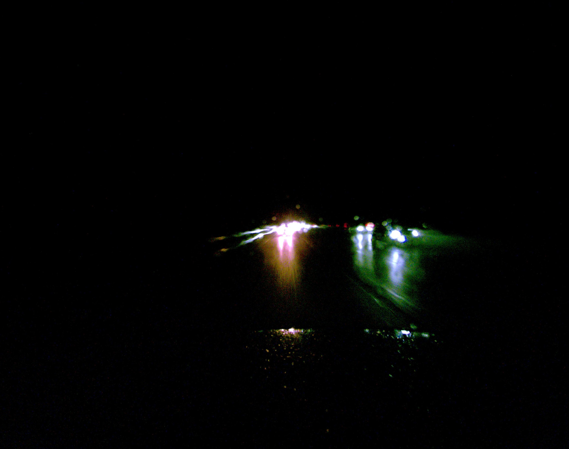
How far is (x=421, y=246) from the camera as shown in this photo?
41.5 feet

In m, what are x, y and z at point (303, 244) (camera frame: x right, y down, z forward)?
(1.47, 1.46, 16.53)

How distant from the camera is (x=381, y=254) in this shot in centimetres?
1025

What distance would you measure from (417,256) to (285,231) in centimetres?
2121

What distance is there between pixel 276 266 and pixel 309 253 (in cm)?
385

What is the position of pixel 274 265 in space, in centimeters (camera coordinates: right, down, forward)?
(-47, 160, 829)

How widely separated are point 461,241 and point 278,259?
1403cm

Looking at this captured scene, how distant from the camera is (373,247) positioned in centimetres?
1310

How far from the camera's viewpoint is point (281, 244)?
17411 mm

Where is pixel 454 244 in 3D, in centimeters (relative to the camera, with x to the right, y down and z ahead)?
(1098, 117, 1302)

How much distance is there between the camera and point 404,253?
1014cm

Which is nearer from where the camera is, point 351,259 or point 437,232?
point 351,259

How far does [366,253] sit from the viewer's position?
10682 millimetres

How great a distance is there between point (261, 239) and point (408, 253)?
15.4 metres

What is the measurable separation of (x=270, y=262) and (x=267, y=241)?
36.9 feet

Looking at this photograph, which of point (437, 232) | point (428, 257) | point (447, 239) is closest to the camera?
point (428, 257)

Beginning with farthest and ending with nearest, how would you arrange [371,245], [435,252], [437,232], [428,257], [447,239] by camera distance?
1. [437,232]
2. [447,239]
3. [371,245]
4. [435,252]
5. [428,257]

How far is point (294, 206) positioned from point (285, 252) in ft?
28.2

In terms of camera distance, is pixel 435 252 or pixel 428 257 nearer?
pixel 428 257

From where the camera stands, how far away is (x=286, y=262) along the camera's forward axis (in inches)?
347

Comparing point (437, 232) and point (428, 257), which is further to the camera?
point (437, 232)

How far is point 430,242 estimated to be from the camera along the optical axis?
1456 cm

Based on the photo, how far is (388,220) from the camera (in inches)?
110
